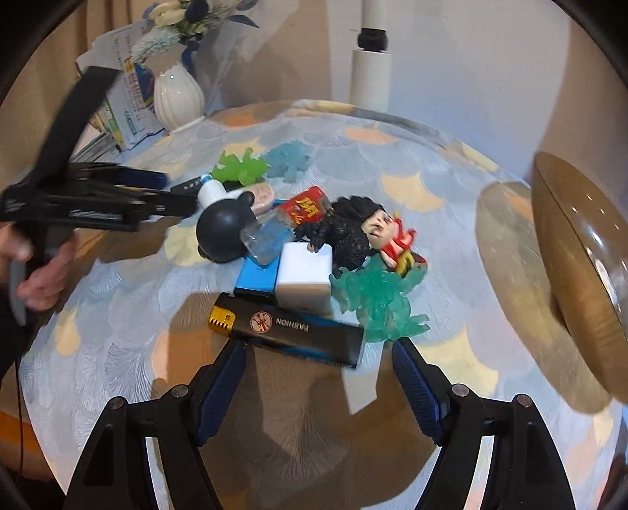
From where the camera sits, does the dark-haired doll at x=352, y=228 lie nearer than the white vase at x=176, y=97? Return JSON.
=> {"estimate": true}
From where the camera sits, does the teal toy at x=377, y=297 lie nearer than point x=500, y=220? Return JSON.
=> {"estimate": true}
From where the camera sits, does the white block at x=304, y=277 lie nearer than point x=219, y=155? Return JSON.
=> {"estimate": true}
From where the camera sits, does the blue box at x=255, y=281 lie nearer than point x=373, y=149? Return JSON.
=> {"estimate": true}
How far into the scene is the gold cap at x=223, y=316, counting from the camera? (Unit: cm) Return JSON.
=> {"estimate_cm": 12.0}
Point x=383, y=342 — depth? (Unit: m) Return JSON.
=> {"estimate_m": 0.120}
